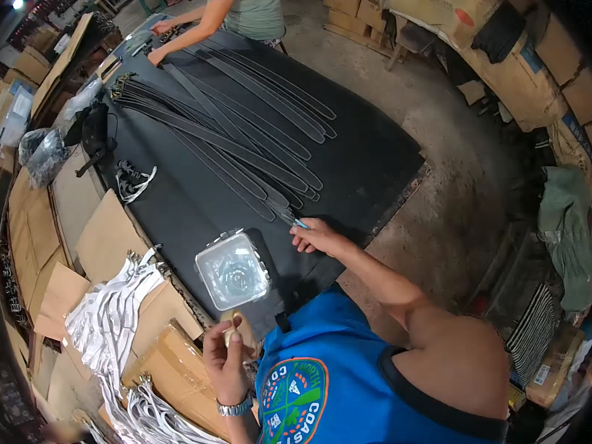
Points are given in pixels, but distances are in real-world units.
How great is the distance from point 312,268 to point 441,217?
3.980 feet

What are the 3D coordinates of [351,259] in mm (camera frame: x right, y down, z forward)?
(115, 76, 454)

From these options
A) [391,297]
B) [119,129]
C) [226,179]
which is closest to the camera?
[391,297]

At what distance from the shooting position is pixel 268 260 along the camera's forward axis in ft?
1.912

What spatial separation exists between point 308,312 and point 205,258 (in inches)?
11.70

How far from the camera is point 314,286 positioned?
0.570 m

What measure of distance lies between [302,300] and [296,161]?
365 mm

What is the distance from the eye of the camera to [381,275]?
0.419m

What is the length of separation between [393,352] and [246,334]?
273 mm

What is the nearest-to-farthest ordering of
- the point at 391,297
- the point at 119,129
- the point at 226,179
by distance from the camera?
the point at 391,297, the point at 226,179, the point at 119,129

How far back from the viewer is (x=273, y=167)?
583 millimetres

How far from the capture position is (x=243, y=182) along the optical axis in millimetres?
581

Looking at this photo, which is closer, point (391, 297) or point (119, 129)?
point (391, 297)

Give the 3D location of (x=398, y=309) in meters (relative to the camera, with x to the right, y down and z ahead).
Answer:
(0.199, 0.165, 0.382)

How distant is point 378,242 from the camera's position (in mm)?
1334

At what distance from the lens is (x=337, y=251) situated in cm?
47.0

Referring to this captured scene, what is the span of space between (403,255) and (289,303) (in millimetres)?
1007

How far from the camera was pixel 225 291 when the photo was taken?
542 millimetres

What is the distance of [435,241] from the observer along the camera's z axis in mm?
1284

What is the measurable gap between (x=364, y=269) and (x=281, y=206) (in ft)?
0.849

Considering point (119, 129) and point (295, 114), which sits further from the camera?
point (119, 129)

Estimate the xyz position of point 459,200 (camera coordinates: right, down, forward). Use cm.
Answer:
(116.7, -16.5, 130.0)

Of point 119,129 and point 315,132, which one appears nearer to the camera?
point 315,132
